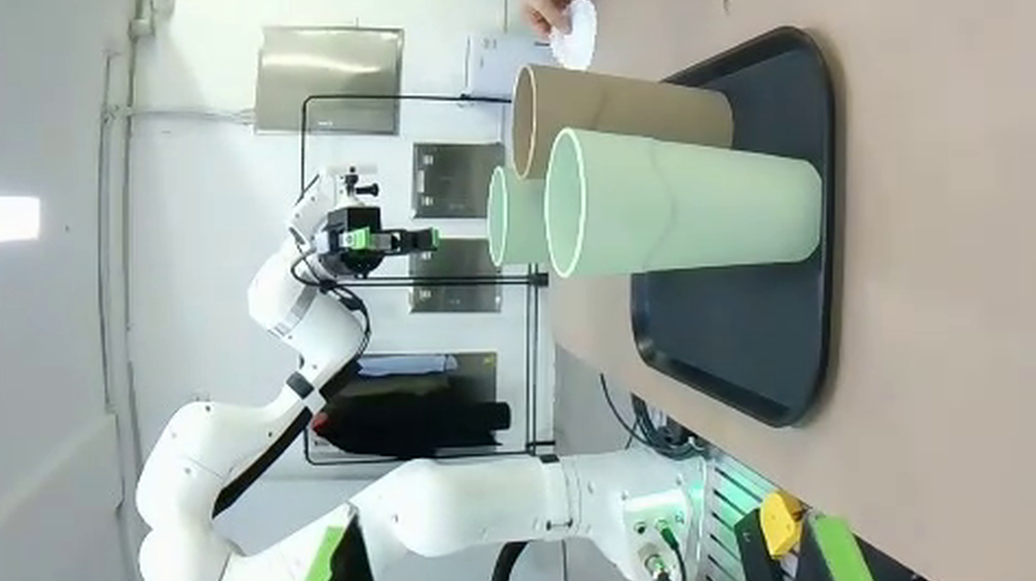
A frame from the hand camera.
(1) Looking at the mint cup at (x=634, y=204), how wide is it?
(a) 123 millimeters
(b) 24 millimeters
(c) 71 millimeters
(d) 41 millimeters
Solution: (c) 71 millimeters
